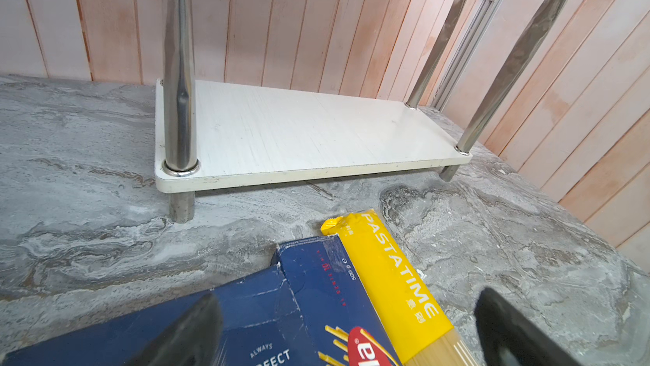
To point the jaws dead-on at the Barilla spaghetti box at pixel (356, 353), how much should they move horizontally and vertically in the end effector's frame? No need to be exact. right: 6 millimeters; down: 123 millimeters
Along the gripper's forward direction, how far do the fingertips have left to the Barilla spaghetti box at pixel (356, 353)? No need to be exact. around 48 millimeters
